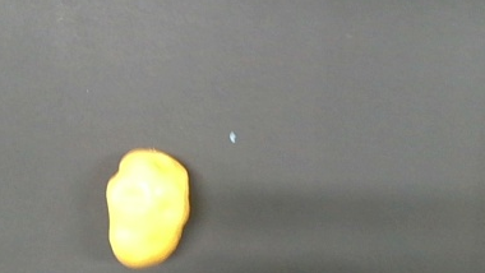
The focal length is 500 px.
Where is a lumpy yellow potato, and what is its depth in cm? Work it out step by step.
Location: (146, 193)
Opposite edges: (147, 149), (147, 265)
Size in the image = 265 - 149 = 116 px
True size ≈ 9.2 cm
Distance from the camera = focal length · true size / size in the image = 500 · 9.2 / 116 = 39.7 cm
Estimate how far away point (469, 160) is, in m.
0.421
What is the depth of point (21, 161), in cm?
42.2
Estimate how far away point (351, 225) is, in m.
0.429
